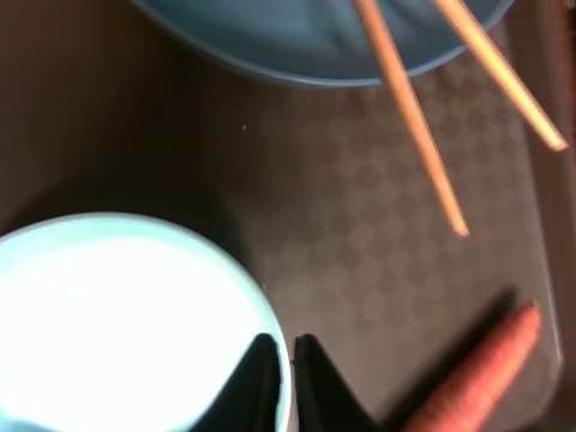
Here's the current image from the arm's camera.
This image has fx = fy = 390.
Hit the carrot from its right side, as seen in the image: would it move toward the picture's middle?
Yes.
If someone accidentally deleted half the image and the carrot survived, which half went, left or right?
Left.
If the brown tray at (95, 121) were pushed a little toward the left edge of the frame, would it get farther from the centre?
Yes.
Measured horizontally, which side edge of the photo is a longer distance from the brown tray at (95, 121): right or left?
Right.
